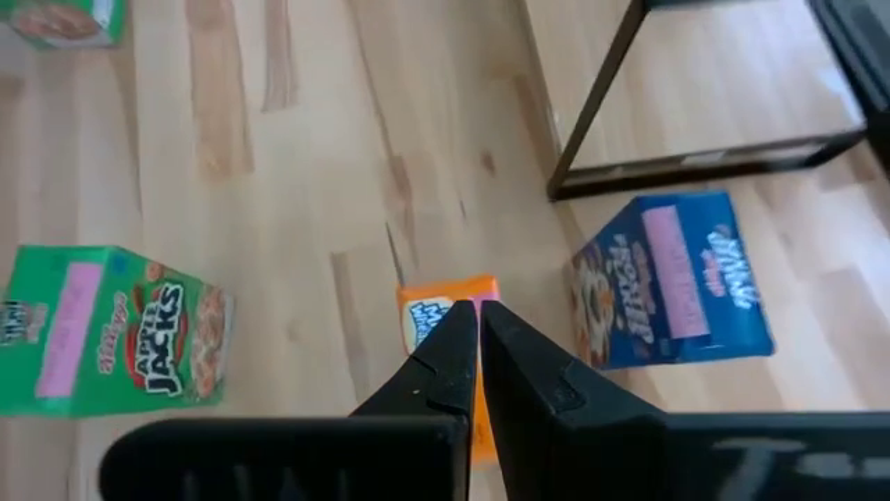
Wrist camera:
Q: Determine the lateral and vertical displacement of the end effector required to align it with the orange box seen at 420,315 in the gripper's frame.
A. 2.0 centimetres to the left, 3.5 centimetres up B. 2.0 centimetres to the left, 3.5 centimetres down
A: B
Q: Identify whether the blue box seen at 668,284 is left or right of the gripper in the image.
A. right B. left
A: A
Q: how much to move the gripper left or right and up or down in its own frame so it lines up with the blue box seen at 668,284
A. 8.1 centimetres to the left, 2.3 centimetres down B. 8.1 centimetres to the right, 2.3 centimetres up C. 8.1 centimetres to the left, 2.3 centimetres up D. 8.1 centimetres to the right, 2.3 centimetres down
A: D
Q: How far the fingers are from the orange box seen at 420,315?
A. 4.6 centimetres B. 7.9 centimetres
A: B
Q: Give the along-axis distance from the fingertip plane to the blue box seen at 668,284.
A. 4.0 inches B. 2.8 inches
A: B
